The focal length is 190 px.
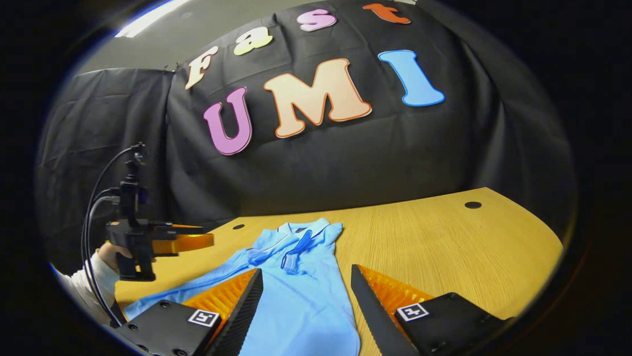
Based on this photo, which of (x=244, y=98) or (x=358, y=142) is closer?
(x=358, y=142)

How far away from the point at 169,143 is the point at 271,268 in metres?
1.084

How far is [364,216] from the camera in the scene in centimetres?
52.6

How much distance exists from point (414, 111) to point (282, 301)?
2.294ft

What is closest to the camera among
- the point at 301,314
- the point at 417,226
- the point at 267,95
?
the point at 301,314

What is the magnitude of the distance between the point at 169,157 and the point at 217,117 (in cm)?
48.7

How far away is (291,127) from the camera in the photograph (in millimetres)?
651

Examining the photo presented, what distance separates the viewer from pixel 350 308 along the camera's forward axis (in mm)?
182

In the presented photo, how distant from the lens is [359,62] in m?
0.556

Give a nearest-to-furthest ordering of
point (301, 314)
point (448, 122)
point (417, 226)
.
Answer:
1. point (301, 314)
2. point (417, 226)
3. point (448, 122)

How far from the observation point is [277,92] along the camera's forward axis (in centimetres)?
64.5

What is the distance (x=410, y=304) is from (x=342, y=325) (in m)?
0.156

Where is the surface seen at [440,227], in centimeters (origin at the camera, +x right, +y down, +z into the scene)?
(29.4, 12.2, 33.3)

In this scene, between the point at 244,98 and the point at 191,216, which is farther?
the point at 191,216

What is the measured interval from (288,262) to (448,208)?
0.459 meters

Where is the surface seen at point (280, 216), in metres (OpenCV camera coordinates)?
(-0.140, 0.174, 0.692)

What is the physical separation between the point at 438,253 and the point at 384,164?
396mm

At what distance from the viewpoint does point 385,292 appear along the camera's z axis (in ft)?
0.289

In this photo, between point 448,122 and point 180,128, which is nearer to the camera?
point 448,122

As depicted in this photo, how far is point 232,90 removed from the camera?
2.244 feet

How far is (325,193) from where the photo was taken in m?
0.662

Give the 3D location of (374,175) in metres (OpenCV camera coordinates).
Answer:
(0.201, -0.012, 0.603)

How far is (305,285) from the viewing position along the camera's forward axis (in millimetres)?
257
